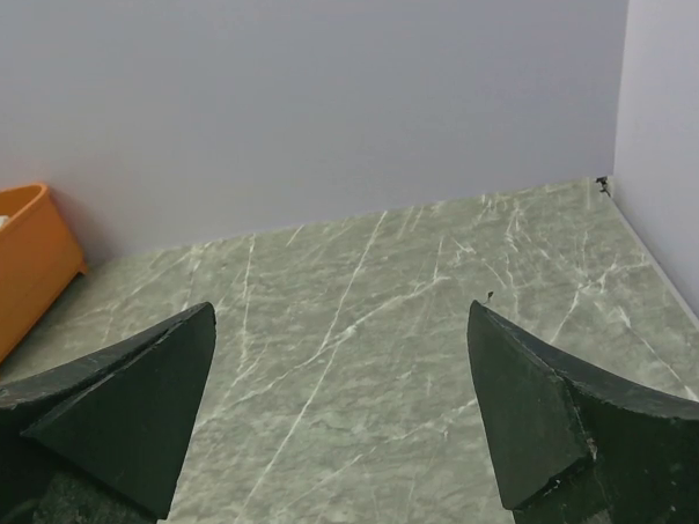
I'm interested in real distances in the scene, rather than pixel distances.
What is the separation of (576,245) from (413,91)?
12.35 inches

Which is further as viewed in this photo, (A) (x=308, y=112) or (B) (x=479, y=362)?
(A) (x=308, y=112)

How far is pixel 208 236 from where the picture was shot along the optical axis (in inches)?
33.56

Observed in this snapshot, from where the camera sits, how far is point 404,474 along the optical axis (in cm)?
41.1

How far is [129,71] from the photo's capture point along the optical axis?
68.3 cm

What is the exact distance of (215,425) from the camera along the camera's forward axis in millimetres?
508

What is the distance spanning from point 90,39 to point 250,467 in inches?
24.94

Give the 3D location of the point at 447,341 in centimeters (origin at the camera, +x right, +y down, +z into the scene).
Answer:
(11.2, 9.1, 52.0)

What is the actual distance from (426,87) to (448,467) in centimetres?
50.4

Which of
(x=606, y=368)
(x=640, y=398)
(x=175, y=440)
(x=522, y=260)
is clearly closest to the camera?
(x=640, y=398)

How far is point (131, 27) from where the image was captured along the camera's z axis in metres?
0.65

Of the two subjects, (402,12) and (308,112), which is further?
(308,112)

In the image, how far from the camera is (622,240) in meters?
0.58

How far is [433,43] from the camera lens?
2.031ft

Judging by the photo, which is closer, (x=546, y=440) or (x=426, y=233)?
(x=546, y=440)

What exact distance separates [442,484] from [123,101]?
2.298ft

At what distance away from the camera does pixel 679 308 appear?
0.47m

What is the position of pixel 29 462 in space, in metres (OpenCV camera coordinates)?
(-0.047, 0.030, 0.067)

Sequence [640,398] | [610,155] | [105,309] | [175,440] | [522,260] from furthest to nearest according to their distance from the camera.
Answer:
[105,309] > [610,155] > [522,260] > [175,440] > [640,398]

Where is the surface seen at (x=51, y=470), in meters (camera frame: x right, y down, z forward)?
(-0.047, 0.033, 0.072)

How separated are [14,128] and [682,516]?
0.96m

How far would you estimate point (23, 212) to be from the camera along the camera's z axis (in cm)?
73.2

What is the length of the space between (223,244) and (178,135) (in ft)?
0.65
